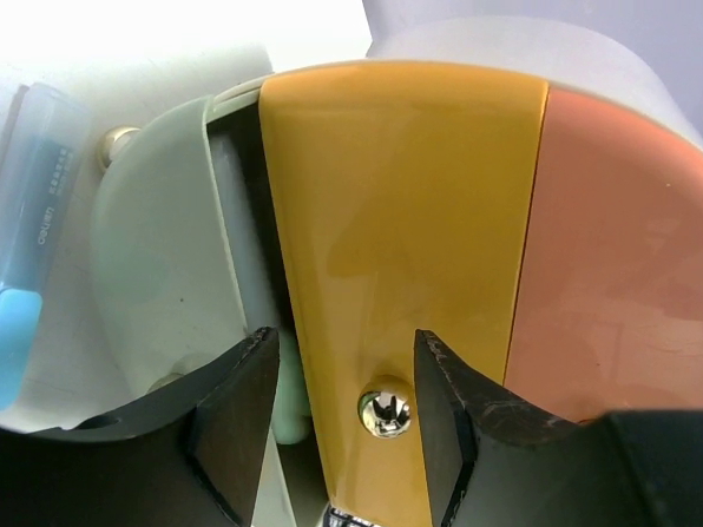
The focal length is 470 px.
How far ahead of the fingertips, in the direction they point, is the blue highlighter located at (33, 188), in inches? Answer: Approximately 1.9 in
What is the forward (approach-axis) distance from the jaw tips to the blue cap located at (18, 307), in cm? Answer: Approximately 1.4 cm
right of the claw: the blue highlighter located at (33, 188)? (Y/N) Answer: N
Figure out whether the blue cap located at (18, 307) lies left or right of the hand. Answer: Left
